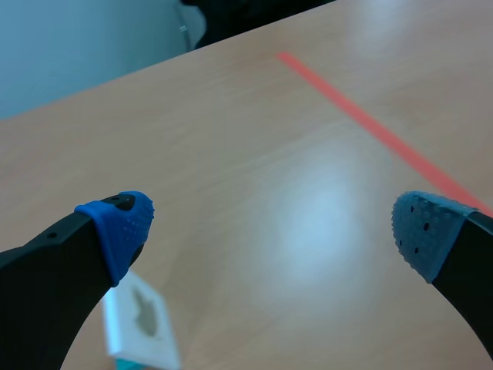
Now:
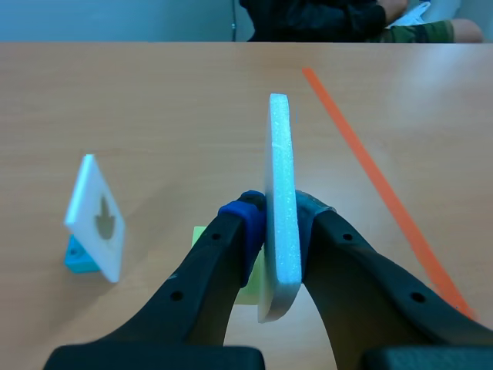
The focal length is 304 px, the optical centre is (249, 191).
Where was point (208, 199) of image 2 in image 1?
[237, 237]
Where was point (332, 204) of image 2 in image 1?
[366, 195]
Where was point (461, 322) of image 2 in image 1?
on the gripper
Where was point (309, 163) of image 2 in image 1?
[324, 157]
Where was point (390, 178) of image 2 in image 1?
[414, 143]
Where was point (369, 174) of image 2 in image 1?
[391, 147]
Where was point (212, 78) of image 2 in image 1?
[188, 100]
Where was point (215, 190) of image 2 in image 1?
[240, 225]
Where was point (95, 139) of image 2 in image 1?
hidden
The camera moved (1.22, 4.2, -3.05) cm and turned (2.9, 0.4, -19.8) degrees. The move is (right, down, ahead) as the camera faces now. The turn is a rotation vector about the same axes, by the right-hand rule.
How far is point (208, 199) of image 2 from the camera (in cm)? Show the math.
In image 1: (237, 237)
Lens distortion: small
With the camera's turn undone = (237, 237) rotated by (-2.9, -0.4, 19.8) degrees = (217, 245)
Parallax in y = 245 - 199 = 46 px
Pixels from centre = 245 - 191 = 54 px
Depth = (focal length * move down - pixels from centre * move ahead) / parallax = (304 * 4.2 - 54 * (-3.05)) / 46 = (1276.8 - (-164.7)) / 46 = 1441.5 / 46 = 31.3 cm
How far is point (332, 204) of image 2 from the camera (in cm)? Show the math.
In image 1: (366, 195)
Lens distortion: small
With the camera's turn undone = (366, 195) rotated by (-2.9, -0.4, 19.8) degrees = (353, 249)
Parallax in y = 249 - 204 = 45 px
Pixels from centre = 249 - 191 = 58 px
Depth = (focal length * move down - pixels from centre * move ahead) / parallax = (304 * 4.2 - 58 * (-3.05)) / 45 = (1276.8 - (-176.9)) / 45 = 1453.7 / 45 = 32.3 cm
